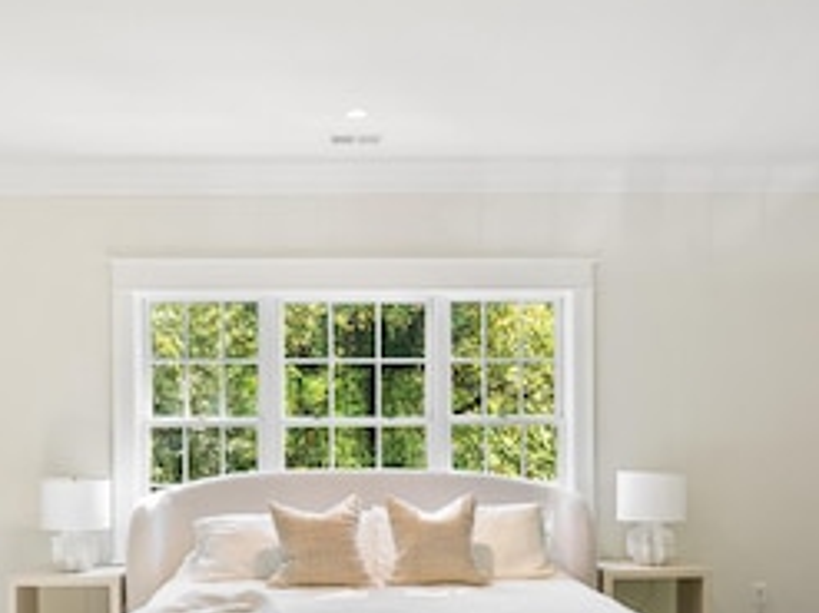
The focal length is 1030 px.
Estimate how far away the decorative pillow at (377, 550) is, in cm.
499.6
